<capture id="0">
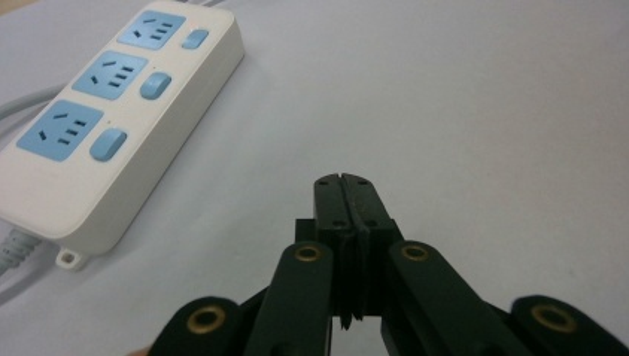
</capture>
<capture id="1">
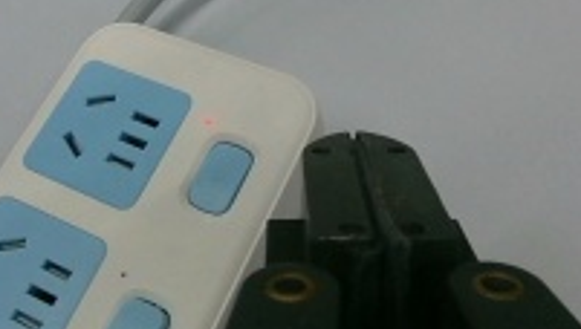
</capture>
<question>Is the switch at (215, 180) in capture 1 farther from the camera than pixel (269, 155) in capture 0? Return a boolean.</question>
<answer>false</answer>
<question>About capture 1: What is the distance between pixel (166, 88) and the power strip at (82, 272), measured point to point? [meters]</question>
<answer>around 0.050 m</answer>
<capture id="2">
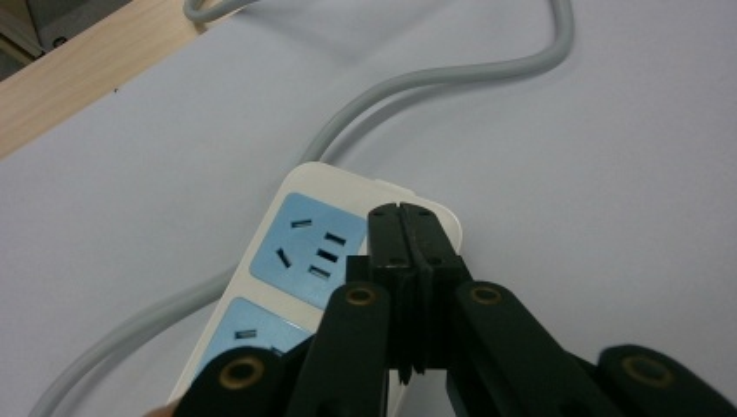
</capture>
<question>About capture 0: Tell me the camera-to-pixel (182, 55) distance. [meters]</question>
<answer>around 0.192 m</answer>
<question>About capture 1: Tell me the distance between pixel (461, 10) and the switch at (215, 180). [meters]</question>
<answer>around 0.100 m</answer>
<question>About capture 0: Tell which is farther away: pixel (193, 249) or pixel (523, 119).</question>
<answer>pixel (523, 119)</answer>
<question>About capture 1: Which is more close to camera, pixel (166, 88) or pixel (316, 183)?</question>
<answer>pixel (316, 183)</answer>
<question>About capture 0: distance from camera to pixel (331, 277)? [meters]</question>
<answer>around 0.064 m</answer>
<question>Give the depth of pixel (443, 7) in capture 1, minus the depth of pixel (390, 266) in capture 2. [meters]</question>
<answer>0.118 m</answer>
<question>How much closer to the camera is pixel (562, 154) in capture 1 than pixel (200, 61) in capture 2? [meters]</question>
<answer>0.043 m</answer>
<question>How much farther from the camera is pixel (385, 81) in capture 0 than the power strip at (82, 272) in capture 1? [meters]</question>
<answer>0.065 m</answer>
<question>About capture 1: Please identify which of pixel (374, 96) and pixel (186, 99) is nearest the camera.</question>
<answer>pixel (186, 99)</answer>
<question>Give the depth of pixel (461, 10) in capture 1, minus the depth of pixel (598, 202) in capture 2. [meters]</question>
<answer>0.046 m</answer>
